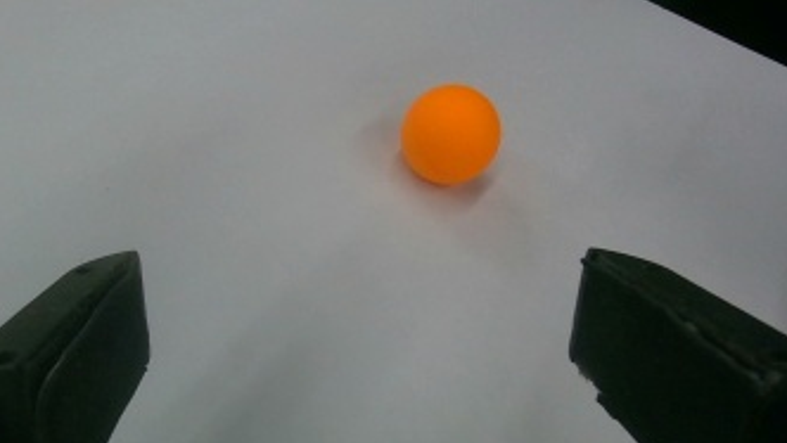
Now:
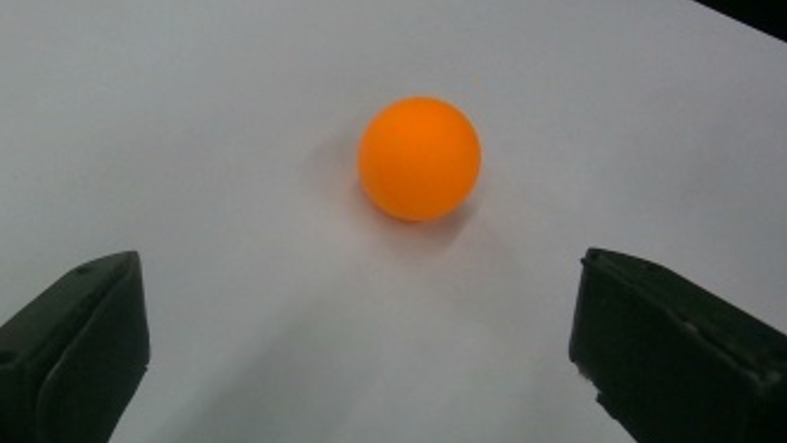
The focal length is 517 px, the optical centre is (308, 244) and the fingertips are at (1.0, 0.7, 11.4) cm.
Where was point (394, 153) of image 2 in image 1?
[433, 127]
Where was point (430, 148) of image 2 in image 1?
[462, 123]
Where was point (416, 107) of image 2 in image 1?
[450, 92]
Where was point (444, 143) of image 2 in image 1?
[474, 120]
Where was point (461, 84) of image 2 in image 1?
[482, 80]
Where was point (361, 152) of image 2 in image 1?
[405, 128]
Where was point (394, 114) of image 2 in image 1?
[433, 98]
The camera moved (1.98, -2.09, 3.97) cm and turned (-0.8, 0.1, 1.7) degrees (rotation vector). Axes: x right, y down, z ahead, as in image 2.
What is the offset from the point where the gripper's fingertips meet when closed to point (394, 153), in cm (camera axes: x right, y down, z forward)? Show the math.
In image 1: (433, 127)
Lens distortion: small
Corrected for the turn = (433, 127) rotated by (0.8, -0.1, -1.7) degrees = (429, 116)
Parallax in y = 116 - 153 = -37 px
Pixels from centre = 116 - 244 = -128 px
Depth = (focal length * move down - pixels from centre * move ahead) / parallax = (517 * (-2.09) - (-128) * 3.97) / (-37) = (-1080.53 - (-508.16)) / (-37) = -572.37 / (-37) = 15.5 cm
Right of the camera = (x - centre x) * depth / focal length = (394 - 308) * 15.5 / 517 = 2.6 cm
Down from the camera = (y - centre y) * depth / focal length = (153 - 244) * 15.5 / 517 = -2.7 cm
From the fingertips = (right, down, depth) - fingertips = (2.6, -2.7, 15.5) - (1.0, 0.7, 11.4) = (1.6, -3.4, 4.1) cm
If I closed now, would that point be between the fingertips? no
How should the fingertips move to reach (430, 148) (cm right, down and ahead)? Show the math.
In image 1: (462, 123)
Lens distortion: small
Corrected for the turn = (462, 123) rotated by (0.8, -0.1, -1.7) degrees = (458, 111)
Parallax in y = 111 - 148 = -37 px
Pixels from centre = 111 - 244 = -133 px
Depth = (focal length * move down - pixels from centre * move ahead) / parallax = (517 * (-2.09) - (-133) * 3.97) / (-37) = (-1080.53 - (-528.01)) / (-37) = -552.52 / (-37) = 14.9 cm
Right of the camera = (x - centre x) * depth / focal length = (430 - 308) * 14.9 / 517 = 3.5 cm
Down from the camera = (y - centre y) * depth / focal length = (148 - 244) * 14.9 / 517 = -2.8 cm
From the fingertips = (right, down, depth) - fingertips = (3.5, -2.8, 14.9) - (1.0, 0.7, 11.4) = (2.5, -3.5, 3.5) cm
If I closed now, would that point be between the fingertips? no
